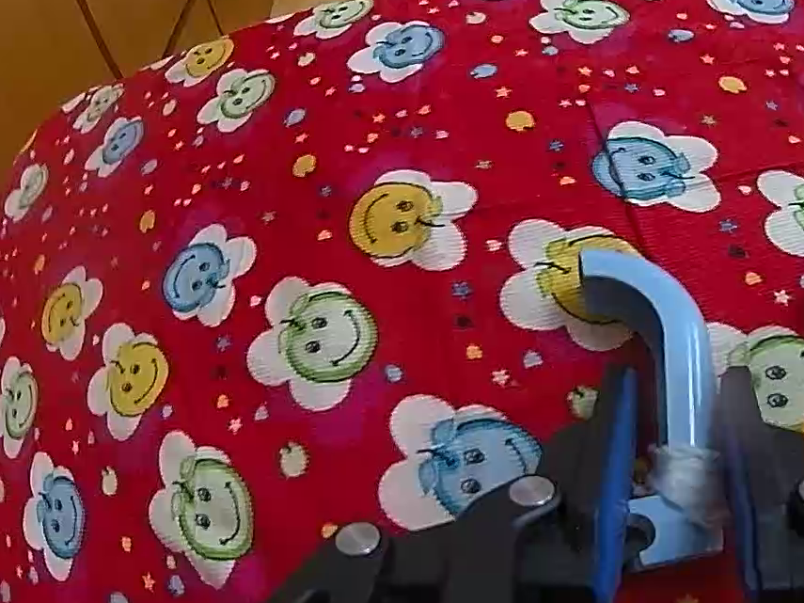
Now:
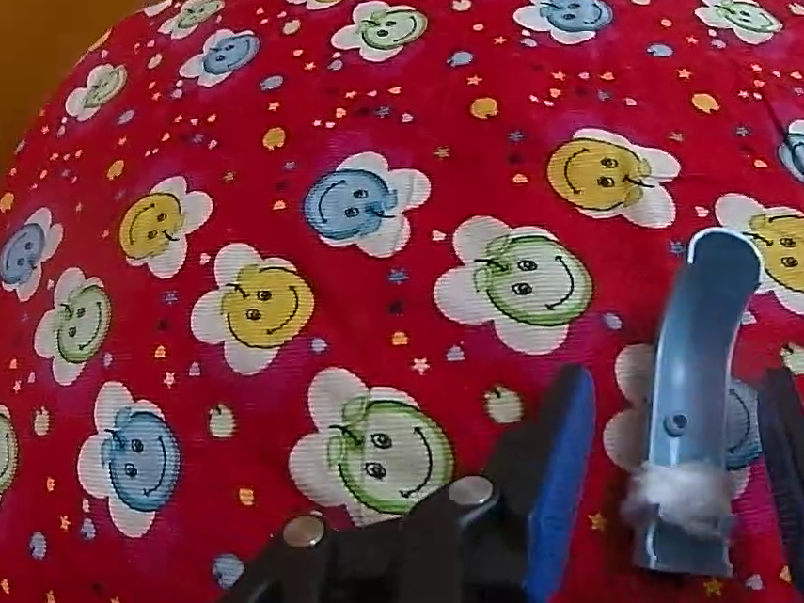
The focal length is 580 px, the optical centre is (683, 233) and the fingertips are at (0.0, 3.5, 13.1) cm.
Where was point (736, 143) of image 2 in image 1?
[547, 161]
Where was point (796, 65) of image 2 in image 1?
[635, 58]
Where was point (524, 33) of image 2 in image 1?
[354, 78]
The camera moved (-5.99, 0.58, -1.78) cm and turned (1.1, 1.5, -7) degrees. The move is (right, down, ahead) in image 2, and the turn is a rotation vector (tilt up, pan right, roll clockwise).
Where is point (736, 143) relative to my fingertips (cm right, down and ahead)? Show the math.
Match in image 1: (547, 161)
Lens distortion: small
Without the rotation = (547, 161) rotated by (-1.1, -1.5, 7) degrees = (540, 155)
Shift in x = 540 − 736 = -196 px
Pixels from centre = 540 − 683 = -143 px
Depth = (focal length × move right − pixels from centre × move ahead) ÷ shift = (580 × (-5.99) − (-143) × (-1.78)) ÷ (-196) = (-3474.2 − 254.54) ÷ (-196) = -3728.74 ÷ (-196) = 19.0 cm
Right of the camera = (x − centre x) × depth ÷ focal length = (736 − 683) × 19.0 ÷ 580 = 1.7 cm
Down from the camera = (y − centre y) × depth ÷ focal length = (143 − 233) × 19.0 ÷ 580 = -2.9 cm
Offset = (right, down, depth) − fingertips = (1.7, -2.9, 19.0) − (0.0, 3.5, 13.1) = (1.7, -6.4, 5.9) cm
Would the fingertips close on that exact spot? no
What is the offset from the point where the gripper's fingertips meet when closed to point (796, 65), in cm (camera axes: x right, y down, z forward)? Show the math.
Match in image 1: (635, 58)
Lens distortion: small
Without the rotation = (635, 58) rotated by (-1.1, -1.5, 7) degrees = (641, 64)
Shift in x = 641 − 796 = -155 px
Pixels from centre = 641 − 683 = -42 px
Depth = (focal length × move right − pixels from centre × move ahead) ÷ shift = (580 × (-5.99) − (-42) × (-1.78)) ÷ (-155) = (-3474.2 − 74.76) ÷ (-155) = -3548.96 ÷ (-155) = 22.9 cm
Right of the camera ≈ 4.7 cm
Down from the camera ≈ -6.9 cm
Offset = (right, down, depth) − fingertips = (4.7, -6.9, 22.9) − (0.0, 3.5, 13.1) = (4.7, -10.4, 9.8) cm
Would the fingertips close on that exact spot? no
